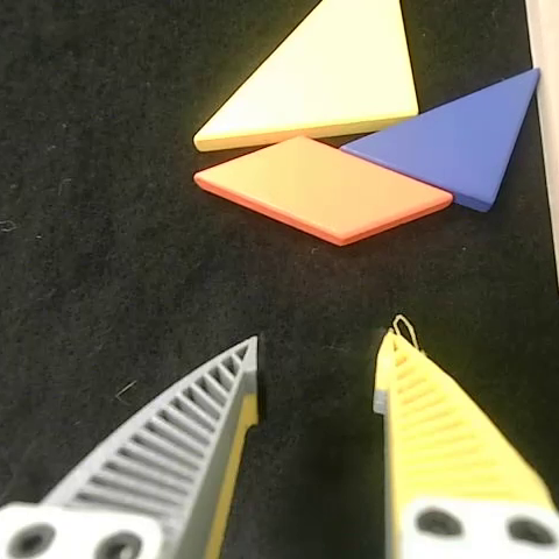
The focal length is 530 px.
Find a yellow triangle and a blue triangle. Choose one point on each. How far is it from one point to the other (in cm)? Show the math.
Yellow triangle: at (339, 76), depth ≈ 16.4 cm
Blue triangle: at (455, 146), depth ≈ 15.6 cm
Difference in the image plane ≈ 4.1 cm
Depth difference = 16.4 − 15.6 = 0.8 cm
Total distance = √(difference in the image plane² + depth difference²) = √(4.1² + 0.8²) = 4.2 cm
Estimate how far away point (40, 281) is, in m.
0.16
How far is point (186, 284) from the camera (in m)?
0.16
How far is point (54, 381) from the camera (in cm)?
15.1
